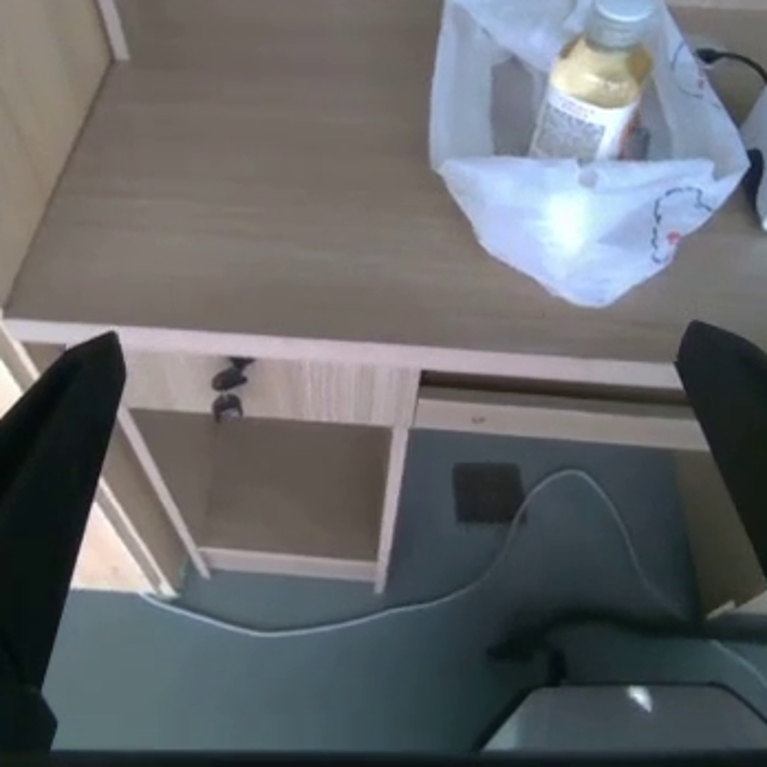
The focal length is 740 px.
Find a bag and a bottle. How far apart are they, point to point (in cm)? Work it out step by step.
Bag: at (587, 225), depth ≈ 49.0 cm
Bottle: at (602, 65), depth ≈ 48.7 cm
Difference across the image ≈ 10.8 cm
Depth difference = 49.0 - 48.7 = 0.3 cm
Distance = √(difference across the image² + depth difference²) = √(10.8² + 0.3²) = 10.8 cm
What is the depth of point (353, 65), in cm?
73.1
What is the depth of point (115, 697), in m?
1.084
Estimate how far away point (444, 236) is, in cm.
60.1
